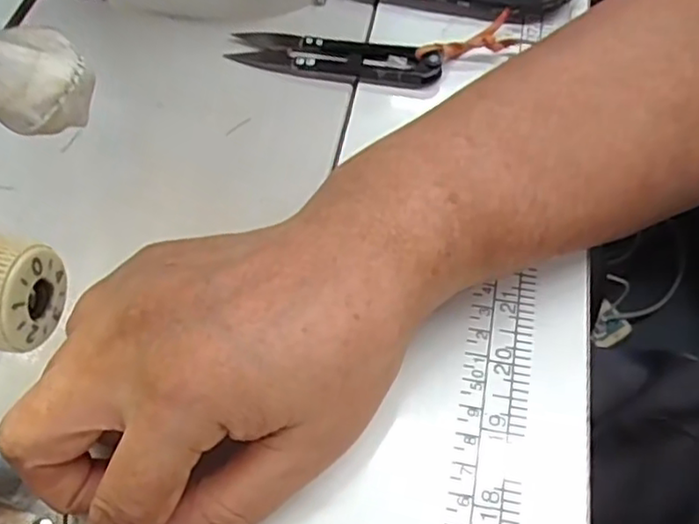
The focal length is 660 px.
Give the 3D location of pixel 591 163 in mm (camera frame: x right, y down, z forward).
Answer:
(82, -33, 223)

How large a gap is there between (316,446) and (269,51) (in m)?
0.206

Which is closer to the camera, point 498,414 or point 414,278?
point 414,278

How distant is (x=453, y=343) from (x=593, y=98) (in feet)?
0.325

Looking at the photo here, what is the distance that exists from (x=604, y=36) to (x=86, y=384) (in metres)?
0.215

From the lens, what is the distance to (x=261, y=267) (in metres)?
0.203

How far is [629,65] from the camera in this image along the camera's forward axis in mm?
238

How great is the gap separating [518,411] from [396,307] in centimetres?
6.3

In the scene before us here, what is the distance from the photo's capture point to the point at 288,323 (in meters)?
0.186

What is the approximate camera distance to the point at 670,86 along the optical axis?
0.768 feet

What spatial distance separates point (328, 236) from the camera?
0.677ft

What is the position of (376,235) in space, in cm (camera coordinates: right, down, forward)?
(0.8, -0.8, 20.4)

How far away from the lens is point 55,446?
0.187 m

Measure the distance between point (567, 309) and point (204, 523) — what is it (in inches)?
5.77

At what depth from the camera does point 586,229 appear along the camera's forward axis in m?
0.232

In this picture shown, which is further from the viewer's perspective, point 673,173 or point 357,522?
point 673,173

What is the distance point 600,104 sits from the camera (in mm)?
231

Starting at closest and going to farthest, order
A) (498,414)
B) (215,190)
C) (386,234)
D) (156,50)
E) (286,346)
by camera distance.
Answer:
(286,346), (386,234), (498,414), (215,190), (156,50)

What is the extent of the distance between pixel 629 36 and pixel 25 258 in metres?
0.224

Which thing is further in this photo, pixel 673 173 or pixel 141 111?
pixel 141 111

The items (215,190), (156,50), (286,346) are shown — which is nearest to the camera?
(286,346)

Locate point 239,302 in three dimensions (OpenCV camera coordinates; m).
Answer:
(-0.032, 0.011, 0.190)

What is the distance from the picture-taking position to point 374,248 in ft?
0.664
